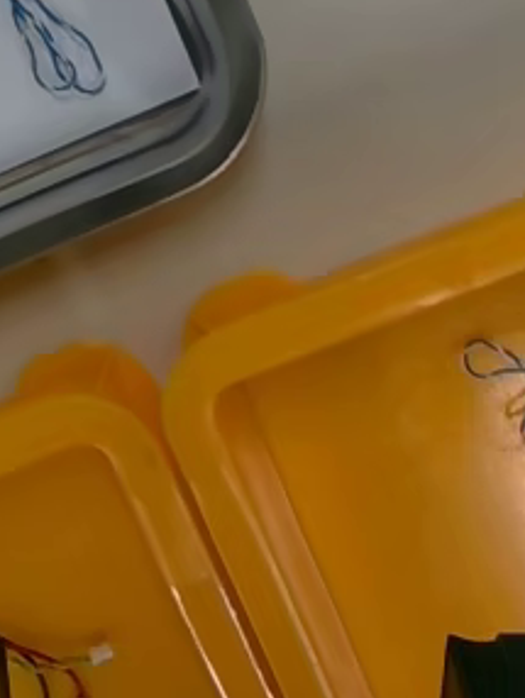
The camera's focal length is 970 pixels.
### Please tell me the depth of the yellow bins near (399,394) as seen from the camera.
34.9 centimetres or so.

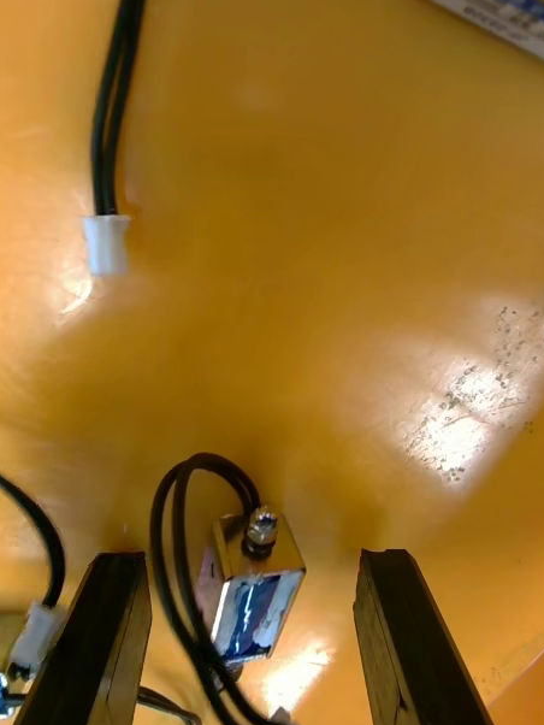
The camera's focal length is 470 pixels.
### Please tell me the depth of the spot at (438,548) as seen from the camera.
11.0 centimetres or so.

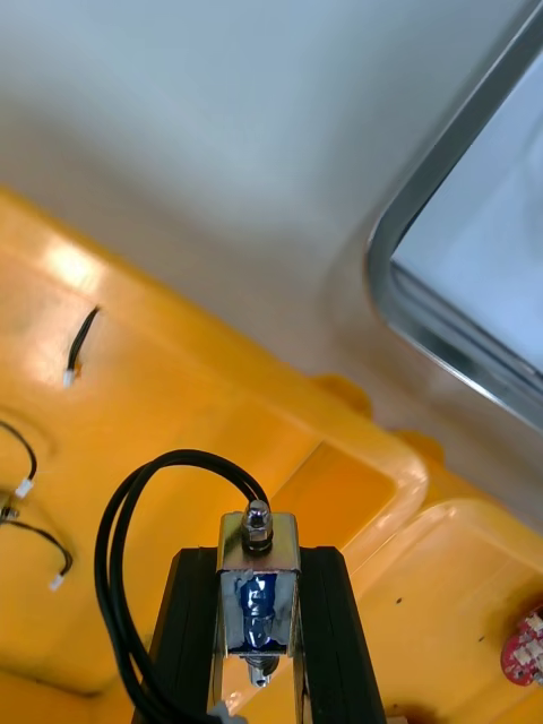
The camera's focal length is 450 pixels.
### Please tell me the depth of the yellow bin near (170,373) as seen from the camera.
23.2 centimetres or so.

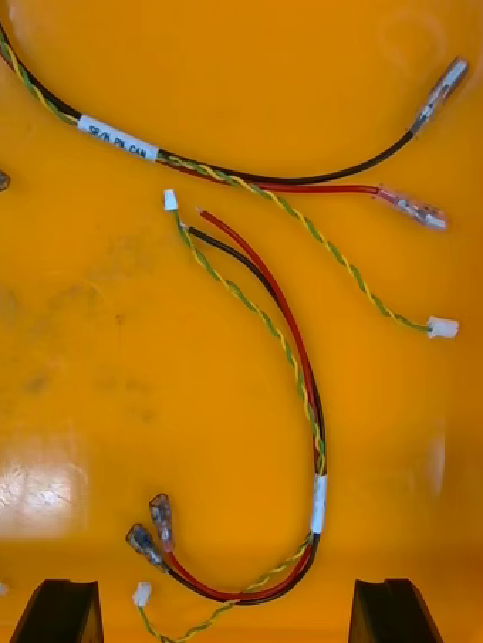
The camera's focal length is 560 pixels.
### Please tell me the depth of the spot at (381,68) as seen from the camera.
15.2 centimetres or so.

